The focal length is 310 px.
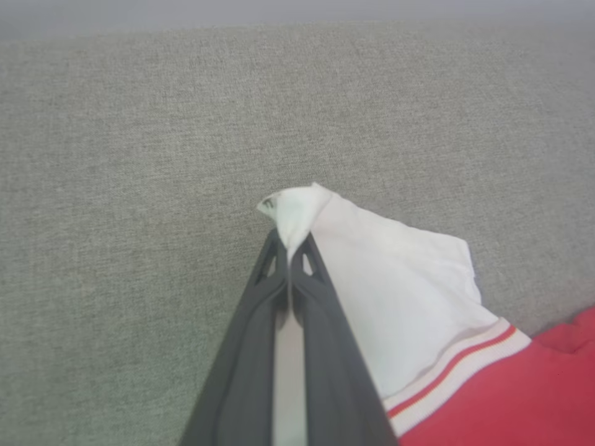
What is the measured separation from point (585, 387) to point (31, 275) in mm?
300

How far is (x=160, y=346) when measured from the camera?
0.466ft

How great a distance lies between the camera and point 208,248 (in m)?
0.156

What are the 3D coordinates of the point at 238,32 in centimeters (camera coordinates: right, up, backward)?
(-4.0, 12.9, -20.0)

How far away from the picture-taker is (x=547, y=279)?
180 millimetres

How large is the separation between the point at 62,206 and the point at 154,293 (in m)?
0.065

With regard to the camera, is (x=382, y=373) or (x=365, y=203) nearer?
(x=382, y=373)

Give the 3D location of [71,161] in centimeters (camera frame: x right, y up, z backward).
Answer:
(-11.9, 3.2, -15.9)

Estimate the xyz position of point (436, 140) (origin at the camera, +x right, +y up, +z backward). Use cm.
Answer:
(9.0, 5.4, -19.4)

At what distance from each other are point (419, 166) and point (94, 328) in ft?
0.636

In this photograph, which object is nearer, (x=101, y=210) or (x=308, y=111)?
(x=101, y=210)

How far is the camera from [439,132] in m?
0.196

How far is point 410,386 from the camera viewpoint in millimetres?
148

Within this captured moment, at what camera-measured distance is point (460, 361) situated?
0.507ft

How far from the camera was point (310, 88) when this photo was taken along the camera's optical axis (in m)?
0.192

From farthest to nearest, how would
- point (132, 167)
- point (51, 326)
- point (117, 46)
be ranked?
1. point (117, 46)
2. point (132, 167)
3. point (51, 326)

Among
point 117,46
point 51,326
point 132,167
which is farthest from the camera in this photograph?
point 117,46

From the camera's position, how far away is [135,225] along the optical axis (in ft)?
0.506

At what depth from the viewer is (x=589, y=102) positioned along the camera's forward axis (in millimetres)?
230

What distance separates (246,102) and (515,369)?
0.214 metres

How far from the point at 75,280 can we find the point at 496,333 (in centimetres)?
21.5

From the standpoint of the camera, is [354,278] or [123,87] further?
[123,87]

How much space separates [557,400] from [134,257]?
237mm
